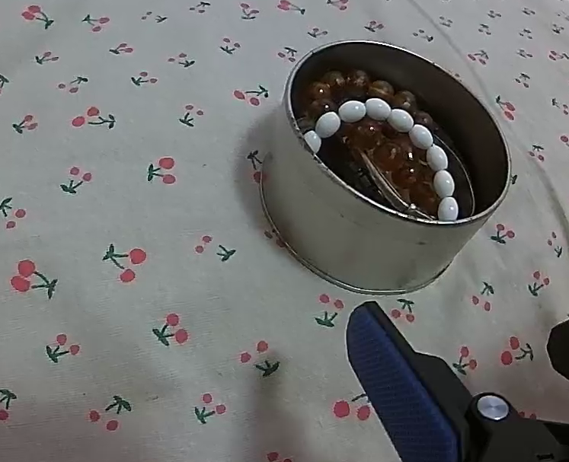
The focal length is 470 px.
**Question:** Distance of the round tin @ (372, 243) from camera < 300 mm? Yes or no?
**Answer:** yes

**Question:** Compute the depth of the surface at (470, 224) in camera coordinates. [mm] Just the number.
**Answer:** 152

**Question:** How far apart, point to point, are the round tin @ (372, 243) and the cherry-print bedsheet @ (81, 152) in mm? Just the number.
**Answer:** 122

